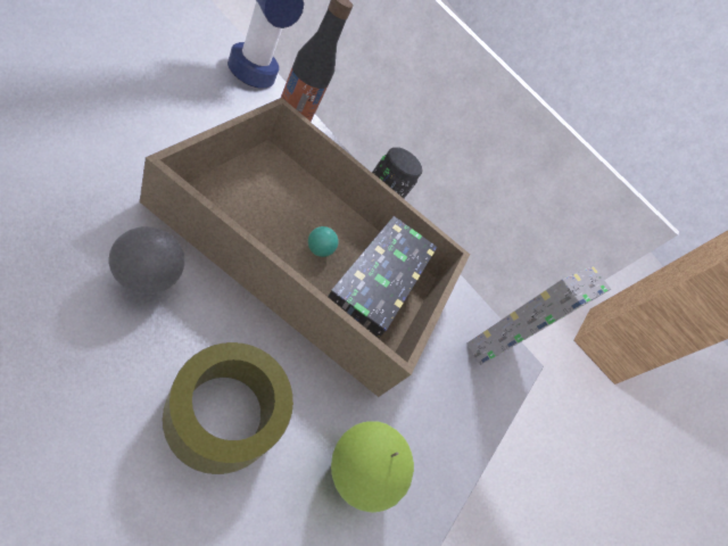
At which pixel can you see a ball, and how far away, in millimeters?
(323, 241), 570 millimeters

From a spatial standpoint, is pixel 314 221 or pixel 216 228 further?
pixel 314 221

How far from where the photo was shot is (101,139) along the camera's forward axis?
540mm

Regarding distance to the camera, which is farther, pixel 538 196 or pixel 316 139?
pixel 538 196

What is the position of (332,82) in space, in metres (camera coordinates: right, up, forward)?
(-0.088, 0.537, 1.187)

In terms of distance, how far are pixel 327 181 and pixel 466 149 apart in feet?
1.581

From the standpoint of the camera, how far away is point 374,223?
0.691 meters

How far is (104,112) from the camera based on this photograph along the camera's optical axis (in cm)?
56.6

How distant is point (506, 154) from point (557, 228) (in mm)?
206

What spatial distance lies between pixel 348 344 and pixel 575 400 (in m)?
1.633

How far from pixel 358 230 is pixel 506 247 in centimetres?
53.1

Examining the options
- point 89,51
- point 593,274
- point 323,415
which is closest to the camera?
point 323,415

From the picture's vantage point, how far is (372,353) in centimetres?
47.9

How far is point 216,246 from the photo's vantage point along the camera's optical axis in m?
0.496

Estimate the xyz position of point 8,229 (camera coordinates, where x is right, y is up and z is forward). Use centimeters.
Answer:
(-36.0, 4.4, 42.6)

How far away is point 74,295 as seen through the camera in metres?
0.422

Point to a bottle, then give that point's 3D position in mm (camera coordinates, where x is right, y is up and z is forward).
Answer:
[316,61], at (-68, 303, 605)

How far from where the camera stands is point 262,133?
25.80 inches

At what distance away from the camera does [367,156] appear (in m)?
1.211
